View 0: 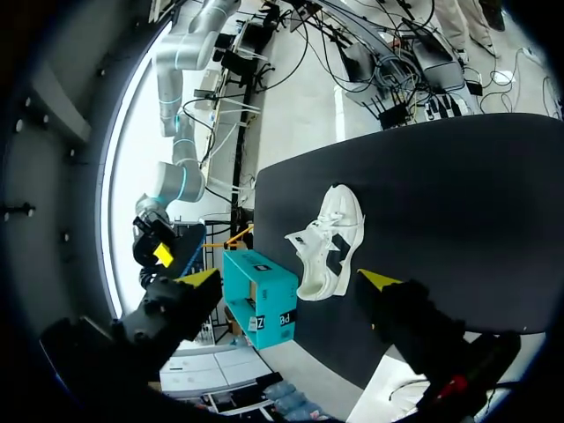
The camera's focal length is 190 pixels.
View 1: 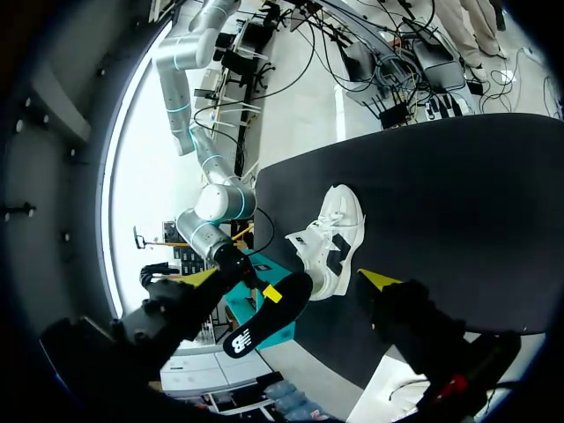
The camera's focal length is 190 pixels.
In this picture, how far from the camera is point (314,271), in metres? It's roughly 0.429 m from the lens.
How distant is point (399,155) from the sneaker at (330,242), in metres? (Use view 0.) Just about 0.241 m.
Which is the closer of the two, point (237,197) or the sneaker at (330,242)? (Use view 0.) It's the sneaker at (330,242).
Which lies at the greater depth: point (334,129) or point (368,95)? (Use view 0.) My answer is point (334,129).
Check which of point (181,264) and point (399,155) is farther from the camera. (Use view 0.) Point (399,155) is deeper.
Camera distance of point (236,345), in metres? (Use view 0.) Looks like 2.511 m.
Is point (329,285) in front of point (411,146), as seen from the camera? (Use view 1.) No
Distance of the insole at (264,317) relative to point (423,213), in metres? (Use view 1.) Just about 0.381 m.
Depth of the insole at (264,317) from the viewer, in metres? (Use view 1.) Somewhere near 0.336 m.
